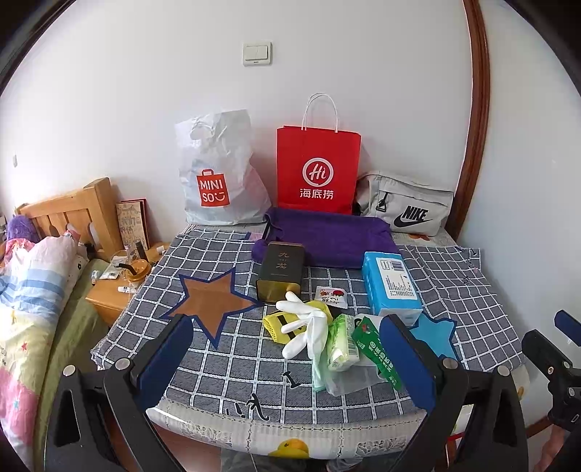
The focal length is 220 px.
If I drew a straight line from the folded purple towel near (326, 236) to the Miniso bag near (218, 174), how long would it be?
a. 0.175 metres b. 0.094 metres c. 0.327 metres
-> c
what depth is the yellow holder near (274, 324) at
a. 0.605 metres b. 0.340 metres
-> b
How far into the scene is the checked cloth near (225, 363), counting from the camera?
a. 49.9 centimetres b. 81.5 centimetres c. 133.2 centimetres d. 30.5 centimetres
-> d
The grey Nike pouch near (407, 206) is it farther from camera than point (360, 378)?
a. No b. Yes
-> b
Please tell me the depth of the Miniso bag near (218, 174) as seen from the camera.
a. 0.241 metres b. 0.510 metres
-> b
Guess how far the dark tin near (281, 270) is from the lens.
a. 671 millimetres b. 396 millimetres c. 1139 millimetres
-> b
